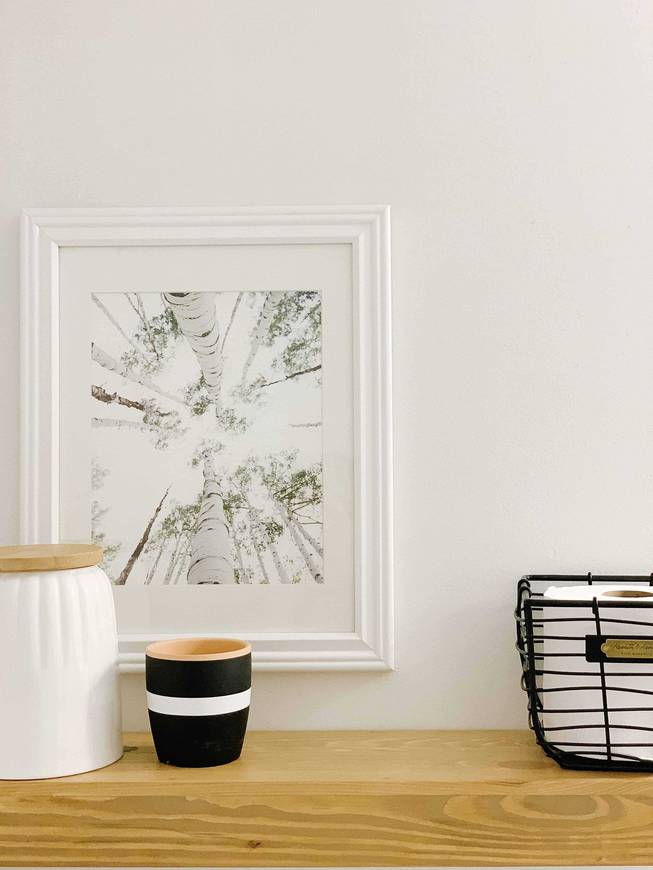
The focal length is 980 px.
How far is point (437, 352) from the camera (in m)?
0.863
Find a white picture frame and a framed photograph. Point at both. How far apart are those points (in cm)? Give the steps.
White picture frame: at (365, 393), depth ≈ 85.7 cm
Framed photograph: at (216, 422), depth ≈ 86.2 cm
Offset in the image plane ≈ 13.4 cm
Depth offset = 86.2 − 85.7 = 0.5 cm
Total distance = √(offset in the image plane² + depth offset²) = √(13.4² + 0.5²) = 13.4 cm
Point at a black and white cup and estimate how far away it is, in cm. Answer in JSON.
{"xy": [199, 699], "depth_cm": 74.9}
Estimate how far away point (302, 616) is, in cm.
85.2
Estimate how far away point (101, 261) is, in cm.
86.7
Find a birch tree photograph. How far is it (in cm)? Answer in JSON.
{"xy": [207, 437], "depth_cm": 86.2}
